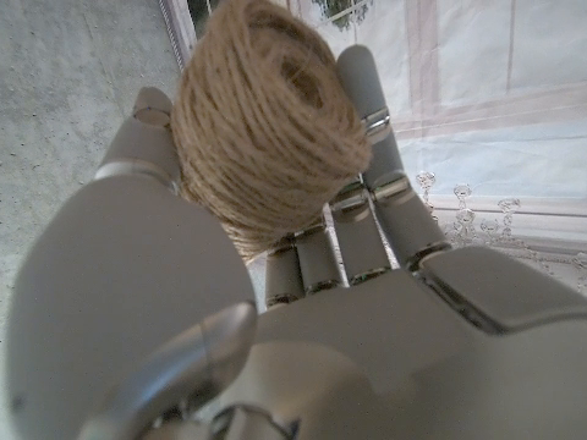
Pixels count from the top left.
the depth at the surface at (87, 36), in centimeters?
65.1 centimeters
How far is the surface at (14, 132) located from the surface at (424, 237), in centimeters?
82.7 centimeters
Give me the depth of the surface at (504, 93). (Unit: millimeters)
363 millimeters
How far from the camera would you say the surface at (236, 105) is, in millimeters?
78 millimeters
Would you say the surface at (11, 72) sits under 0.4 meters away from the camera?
No
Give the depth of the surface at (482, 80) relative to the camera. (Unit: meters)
0.372 meters
